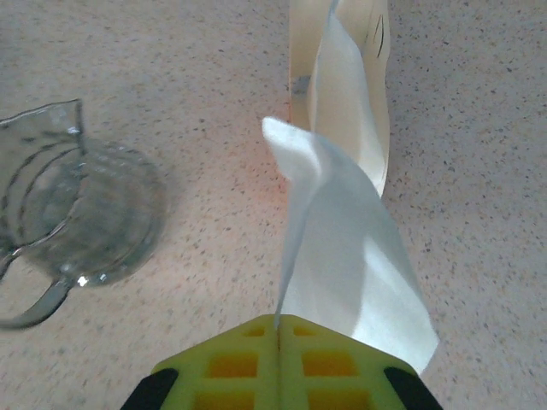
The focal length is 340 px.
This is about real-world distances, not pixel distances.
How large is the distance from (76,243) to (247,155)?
13.9cm

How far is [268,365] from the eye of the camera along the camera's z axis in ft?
0.213

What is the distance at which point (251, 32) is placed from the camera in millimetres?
301

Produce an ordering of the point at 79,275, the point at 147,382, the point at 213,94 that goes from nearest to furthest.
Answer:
the point at 147,382, the point at 79,275, the point at 213,94

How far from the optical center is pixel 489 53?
28.8 cm

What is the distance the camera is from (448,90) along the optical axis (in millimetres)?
281

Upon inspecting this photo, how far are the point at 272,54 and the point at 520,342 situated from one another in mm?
297

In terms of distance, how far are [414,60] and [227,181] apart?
193 millimetres

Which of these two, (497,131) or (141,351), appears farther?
(497,131)

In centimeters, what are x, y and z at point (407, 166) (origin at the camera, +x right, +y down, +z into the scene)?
(10.6, -3.4, 26.7)

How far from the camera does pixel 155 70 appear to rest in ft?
0.968

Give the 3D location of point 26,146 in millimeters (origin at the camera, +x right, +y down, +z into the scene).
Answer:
(-149, -37, 198)

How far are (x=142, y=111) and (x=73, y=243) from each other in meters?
0.142

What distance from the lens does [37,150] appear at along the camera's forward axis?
0.692ft

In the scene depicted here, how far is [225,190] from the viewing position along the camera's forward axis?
26.8 cm

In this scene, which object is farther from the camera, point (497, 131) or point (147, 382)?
point (497, 131)

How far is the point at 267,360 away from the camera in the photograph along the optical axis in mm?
66

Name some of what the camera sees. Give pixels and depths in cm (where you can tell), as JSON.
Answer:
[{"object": "dripper", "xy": [78, 206], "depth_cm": 17.5}, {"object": "filter", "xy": [342, 248]}]
